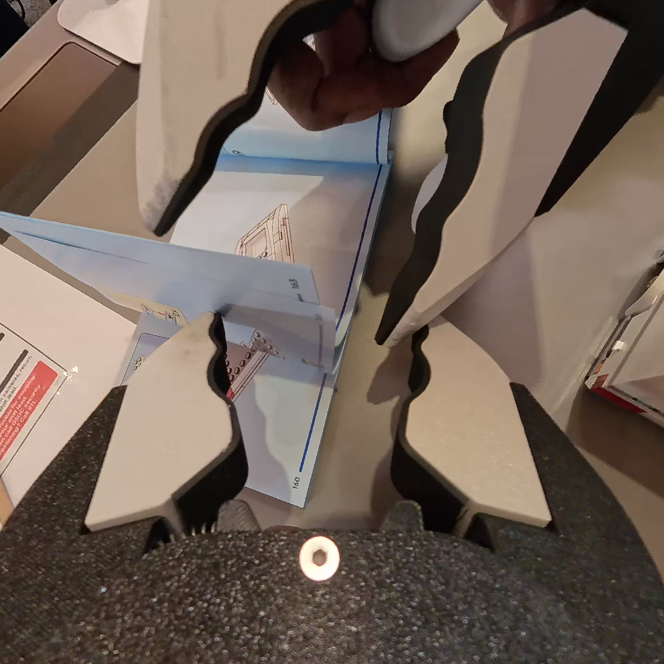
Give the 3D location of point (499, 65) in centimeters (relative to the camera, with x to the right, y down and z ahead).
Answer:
(3.7, -6.0, 7.6)

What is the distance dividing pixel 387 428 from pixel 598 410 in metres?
0.09

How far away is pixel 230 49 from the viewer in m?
0.07

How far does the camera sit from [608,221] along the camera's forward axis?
165 mm

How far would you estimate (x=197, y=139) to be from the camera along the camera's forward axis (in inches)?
2.86

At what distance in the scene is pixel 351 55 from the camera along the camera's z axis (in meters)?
0.12

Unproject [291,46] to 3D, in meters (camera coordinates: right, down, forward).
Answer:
(-0.010, -0.069, 0.080)

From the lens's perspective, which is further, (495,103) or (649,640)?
(495,103)

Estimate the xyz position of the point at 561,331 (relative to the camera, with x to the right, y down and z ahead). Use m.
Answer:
(0.105, 0.000, 0.155)

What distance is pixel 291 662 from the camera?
3.9 cm

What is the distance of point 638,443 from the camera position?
0.14 m

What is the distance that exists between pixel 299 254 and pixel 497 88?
0.12 meters

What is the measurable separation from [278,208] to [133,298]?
0.10 meters

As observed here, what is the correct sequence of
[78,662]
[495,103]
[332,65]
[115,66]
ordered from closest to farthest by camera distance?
[78,662] < [495,103] < [332,65] < [115,66]

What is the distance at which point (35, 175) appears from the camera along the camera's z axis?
0.837 ft

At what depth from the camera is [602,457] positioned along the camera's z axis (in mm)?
139

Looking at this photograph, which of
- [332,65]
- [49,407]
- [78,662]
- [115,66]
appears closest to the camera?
[78,662]

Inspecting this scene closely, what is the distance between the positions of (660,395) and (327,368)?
0.12m

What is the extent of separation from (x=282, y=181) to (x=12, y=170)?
0.24 metres

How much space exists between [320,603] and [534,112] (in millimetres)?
108

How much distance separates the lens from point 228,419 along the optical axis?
7.6 cm

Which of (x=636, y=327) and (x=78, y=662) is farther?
(x=636, y=327)

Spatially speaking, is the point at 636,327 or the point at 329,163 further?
the point at 329,163
